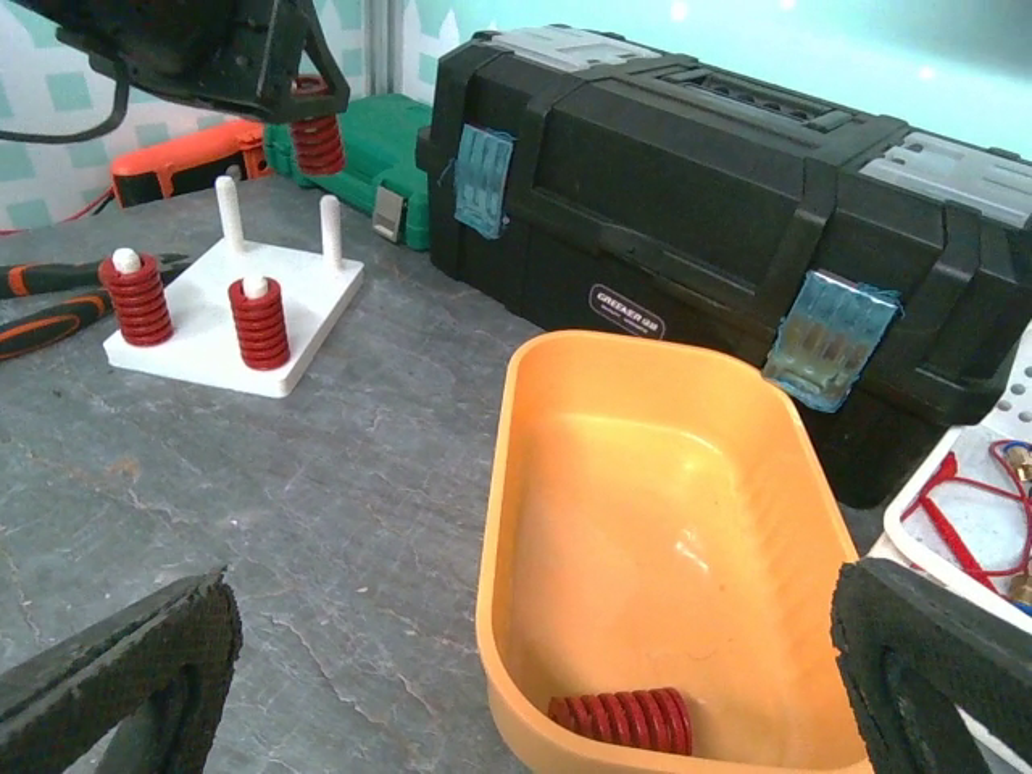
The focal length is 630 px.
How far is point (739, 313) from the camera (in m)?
0.359
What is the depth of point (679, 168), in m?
0.356
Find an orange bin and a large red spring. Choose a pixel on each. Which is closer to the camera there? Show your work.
Orange bin: pixel (668, 544), depth ~ 34.4 cm
Large red spring: pixel (639, 718), depth ~ 24.2 cm
Depths: 24.2 < 34.4
Closer: large red spring
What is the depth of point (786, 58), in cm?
47.9
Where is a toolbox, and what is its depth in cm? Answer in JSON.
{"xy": [624, 186], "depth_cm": 38.2}
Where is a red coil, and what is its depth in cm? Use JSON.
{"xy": [137, 291], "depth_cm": 37.1}
